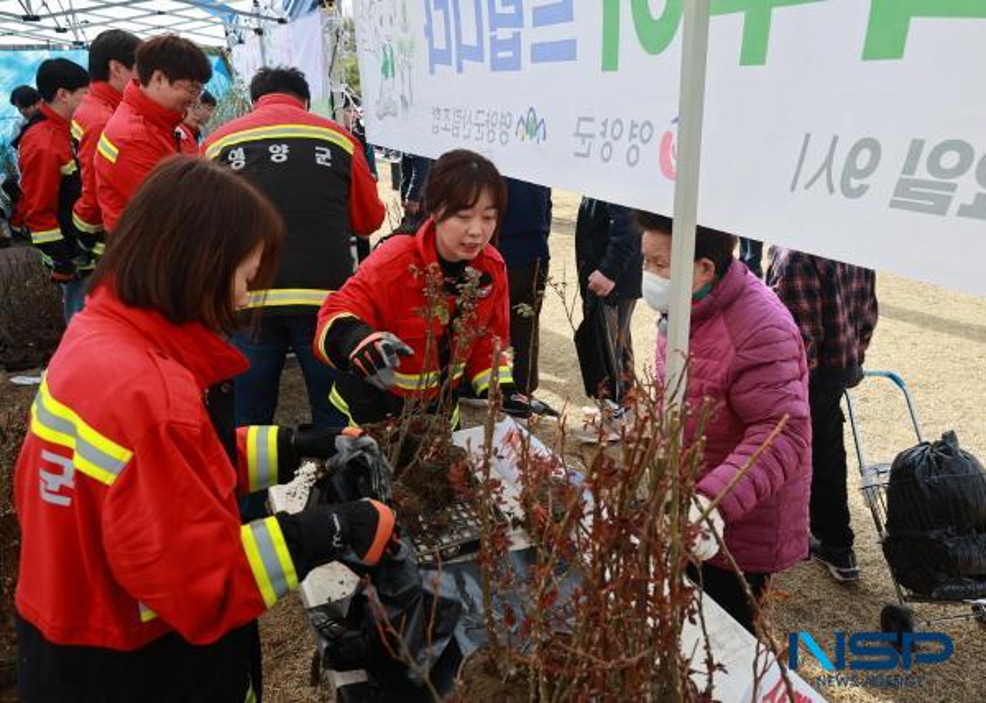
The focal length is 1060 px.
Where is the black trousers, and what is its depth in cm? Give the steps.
Location: (829, 467)
Edge pixels: (825, 381), (833, 546)
Apparent size = √((833 − 825)² + (546 − 381)²) = 165 px
Real size ≈ 57.8 cm
Distance from the camera = focal length × real size ÷ apparent size = 1060 × 57.8 ÷ 165 = 371.3 cm
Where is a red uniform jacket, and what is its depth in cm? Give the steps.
Location: (140, 488)
Edge pixels: (104, 288), (156, 636)
Apparent size = √((156 − 104)² + (636 − 288)²) = 352 px
Real size ≈ 65.3 cm
Distance from the camera = focal length × real size ÷ apparent size = 1060 × 65.3 ÷ 352 = 196.6 cm
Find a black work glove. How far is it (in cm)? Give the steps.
Location: (337, 534)
Edge pixels: (285, 541), (393, 528)
Apparent size = √((393 − 285)² + (541 − 528)²) = 109 px
Real size ≈ 22.2 cm
Distance from the camera = focal length × real size ÷ apparent size = 1060 × 22.2 ÷ 109 = 215.9 cm
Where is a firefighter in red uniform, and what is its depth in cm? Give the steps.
Location: (311, 225)
Edge pixels: (298, 71), (314, 422)
Apparent size = √((314 − 298)² + (422 − 71)²) = 351 px
Real size ≈ 120.9 cm
Distance from the camera = focal length × real size ÷ apparent size = 1060 × 120.9 ÷ 351 = 365.1 cm
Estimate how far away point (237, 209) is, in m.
2.024
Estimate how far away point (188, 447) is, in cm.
194.0
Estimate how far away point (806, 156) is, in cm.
196.3
